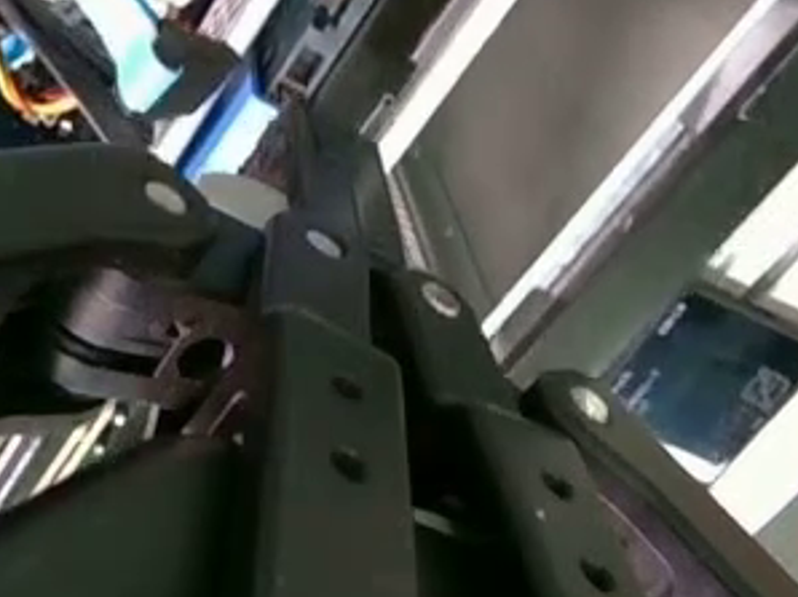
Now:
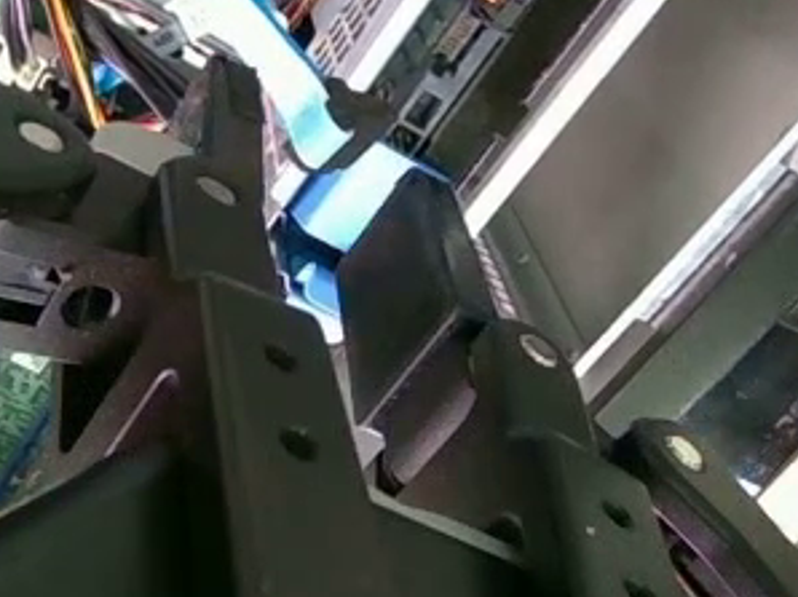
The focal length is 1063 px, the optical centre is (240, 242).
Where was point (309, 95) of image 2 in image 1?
[137, 35]
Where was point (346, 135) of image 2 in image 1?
[173, 75]
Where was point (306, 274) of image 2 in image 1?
hidden
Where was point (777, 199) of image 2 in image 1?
[676, 158]
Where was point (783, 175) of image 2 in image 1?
[680, 133]
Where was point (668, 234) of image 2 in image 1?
[580, 202]
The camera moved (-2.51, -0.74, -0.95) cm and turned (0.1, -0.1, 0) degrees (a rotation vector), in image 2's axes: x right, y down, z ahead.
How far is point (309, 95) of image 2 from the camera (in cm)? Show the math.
Same point in image 1: (137, 35)
Lens distortion: small
Corrected for the turn = (137, 35) rotated by (-0.1, 0.1, 0) degrees = (139, 37)
Shift in x = 139 - 309 = -170 px
Pixels from centre = 139 - 240 = -101 px
Depth = (focal length · move right - pixels from centre · move ahead) / shift = (1063 · (-2.51) - (-101) · (-0.95)) / (-170) = (-2668.13 - 95.95) / (-170) = -2764.08 / (-170) = 16.3 cm
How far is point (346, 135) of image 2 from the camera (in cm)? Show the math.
Same point in image 1: (173, 75)
Lens distortion: small
Corrected for the turn = (173, 75) rotated by (-0.1, 0.1, 0) degrees = (175, 77)
Shift in x = 175 - 346 = -171 px
Pixels from centre = 175 - 240 = -65 px
Depth = (focal length · move right - pixels from centre · move ahead) / shift = (1063 · (-2.51) - (-65) · (-0.95)) / (-171) = (-2668.13 - 61.75) / (-171) = -2729.88 / (-171) = 16.0 cm
